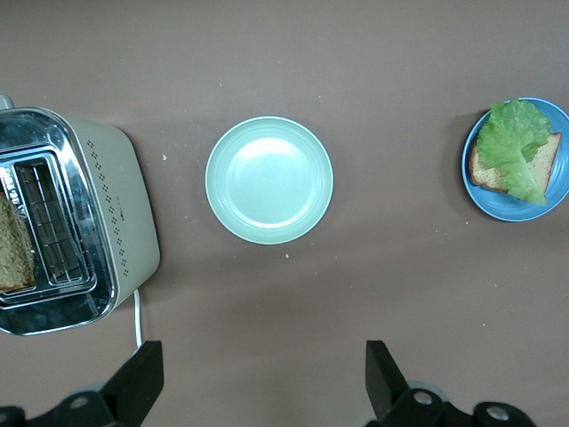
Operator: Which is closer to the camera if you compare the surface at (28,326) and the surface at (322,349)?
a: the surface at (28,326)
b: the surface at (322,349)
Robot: a: the surface at (28,326)
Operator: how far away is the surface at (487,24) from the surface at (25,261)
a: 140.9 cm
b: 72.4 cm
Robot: b: 72.4 cm
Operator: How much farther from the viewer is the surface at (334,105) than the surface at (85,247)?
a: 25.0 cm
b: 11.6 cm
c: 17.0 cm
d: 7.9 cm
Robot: c: 17.0 cm
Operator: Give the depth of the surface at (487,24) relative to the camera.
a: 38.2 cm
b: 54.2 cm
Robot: b: 54.2 cm
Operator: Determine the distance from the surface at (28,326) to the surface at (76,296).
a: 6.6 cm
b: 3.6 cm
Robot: a: 6.6 cm
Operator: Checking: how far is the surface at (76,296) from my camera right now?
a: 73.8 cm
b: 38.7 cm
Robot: b: 38.7 cm
